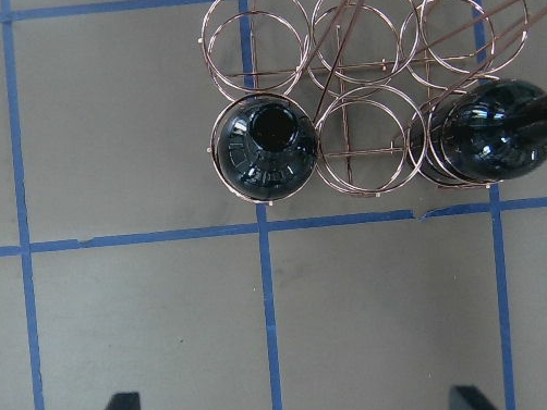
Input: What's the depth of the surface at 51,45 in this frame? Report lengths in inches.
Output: 20.1 in
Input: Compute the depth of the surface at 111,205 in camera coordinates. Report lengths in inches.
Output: 20.2 in
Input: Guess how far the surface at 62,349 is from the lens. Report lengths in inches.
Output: 20.1 in
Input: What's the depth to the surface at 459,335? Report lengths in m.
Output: 0.520 m
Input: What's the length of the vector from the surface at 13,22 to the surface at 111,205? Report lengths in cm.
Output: 21.3 cm
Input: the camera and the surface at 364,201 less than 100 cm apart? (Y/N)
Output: Y
